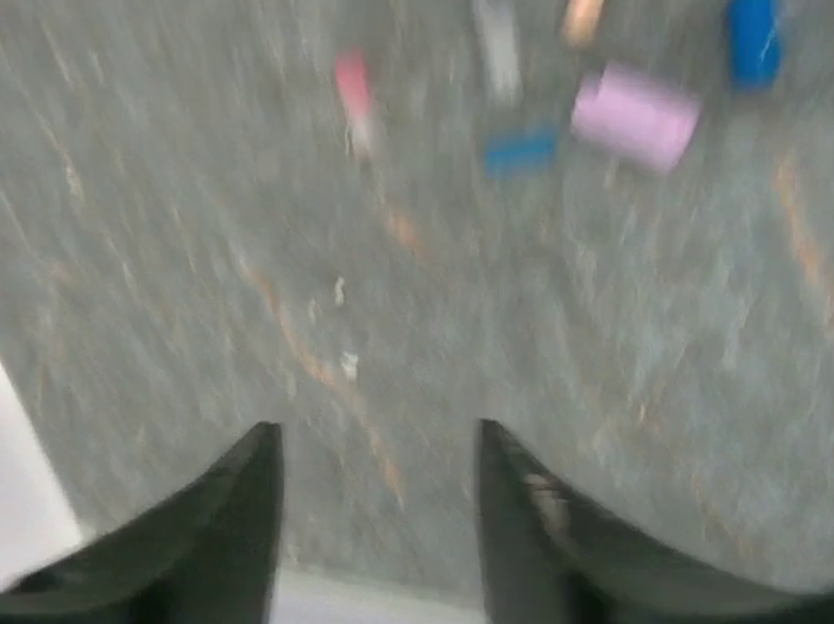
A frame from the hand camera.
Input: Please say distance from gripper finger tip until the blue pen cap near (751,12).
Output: Right now, the blue pen cap near (751,12) is 8.2 inches from the gripper tips.
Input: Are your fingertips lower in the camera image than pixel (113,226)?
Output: Yes.
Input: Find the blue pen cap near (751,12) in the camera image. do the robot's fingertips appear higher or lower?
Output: In the camera image, the robot's fingertips appear lower than the blue pen cap near (751,12).
